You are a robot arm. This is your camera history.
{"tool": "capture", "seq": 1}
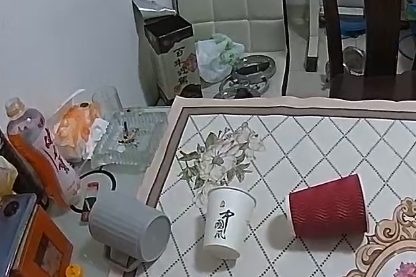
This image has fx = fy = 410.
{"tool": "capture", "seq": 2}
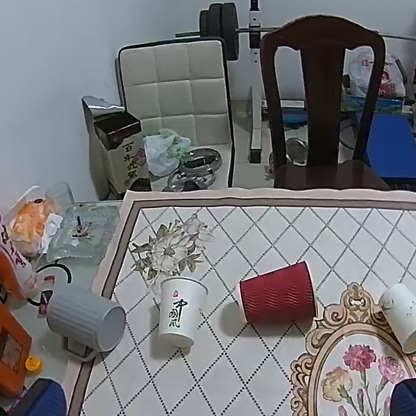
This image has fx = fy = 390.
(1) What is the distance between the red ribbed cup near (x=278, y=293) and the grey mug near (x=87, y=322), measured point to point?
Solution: Roughly 10.9 inches.
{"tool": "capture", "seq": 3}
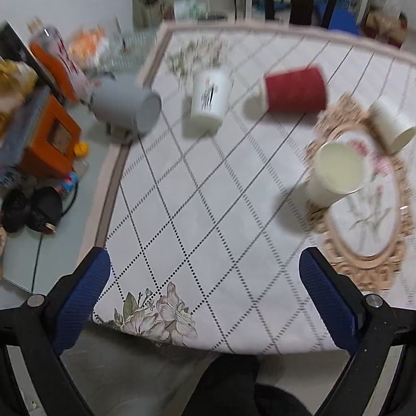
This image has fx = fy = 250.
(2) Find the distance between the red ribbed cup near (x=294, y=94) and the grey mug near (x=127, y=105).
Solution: Roughly 10.6 inches in a straight line.
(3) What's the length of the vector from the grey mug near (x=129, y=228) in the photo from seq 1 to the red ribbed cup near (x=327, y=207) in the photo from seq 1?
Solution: Somewhere around 10.9 inches.
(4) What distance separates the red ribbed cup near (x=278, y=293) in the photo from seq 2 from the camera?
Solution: It's 21.7 inches away.
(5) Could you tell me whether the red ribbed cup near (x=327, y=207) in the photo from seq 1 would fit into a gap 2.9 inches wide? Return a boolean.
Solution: False
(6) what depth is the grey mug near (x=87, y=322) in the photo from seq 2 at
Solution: I'd say 21.3 inches.
